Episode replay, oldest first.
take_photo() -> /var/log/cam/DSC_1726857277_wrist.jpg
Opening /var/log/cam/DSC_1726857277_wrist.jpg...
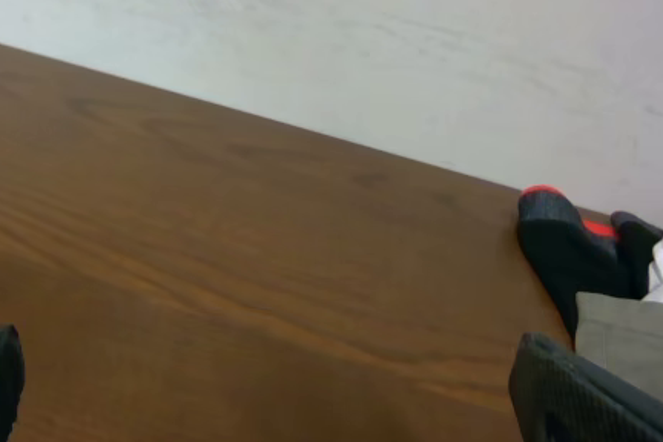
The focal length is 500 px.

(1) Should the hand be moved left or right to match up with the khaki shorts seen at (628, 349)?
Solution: right
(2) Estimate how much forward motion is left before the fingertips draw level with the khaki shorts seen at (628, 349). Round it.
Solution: 0.20 m
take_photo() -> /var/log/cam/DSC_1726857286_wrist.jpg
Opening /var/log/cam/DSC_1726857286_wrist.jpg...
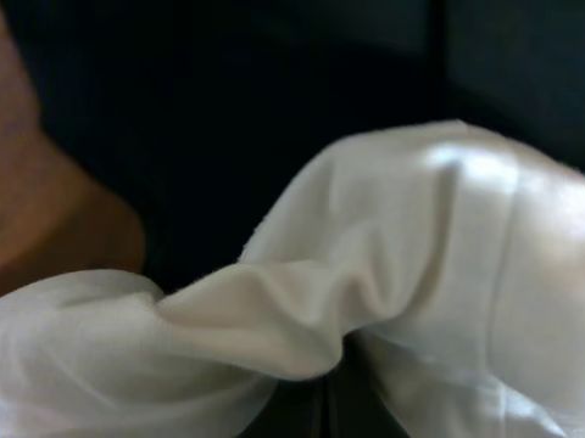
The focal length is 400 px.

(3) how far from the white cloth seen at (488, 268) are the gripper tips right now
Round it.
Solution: 0.05 m
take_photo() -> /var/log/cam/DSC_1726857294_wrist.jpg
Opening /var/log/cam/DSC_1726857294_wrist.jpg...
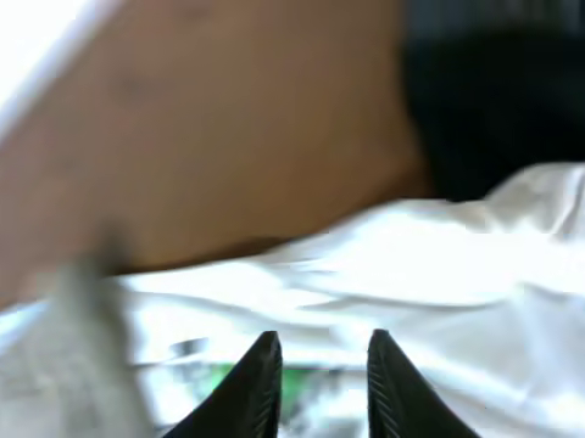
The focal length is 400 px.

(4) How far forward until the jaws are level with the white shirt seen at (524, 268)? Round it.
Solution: 0.08 m
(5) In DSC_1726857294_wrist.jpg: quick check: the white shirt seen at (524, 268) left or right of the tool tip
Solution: right
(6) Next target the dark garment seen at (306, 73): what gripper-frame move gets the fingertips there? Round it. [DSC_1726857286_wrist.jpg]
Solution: 0.00 m left; 0.06 m up; 0.04 m forward
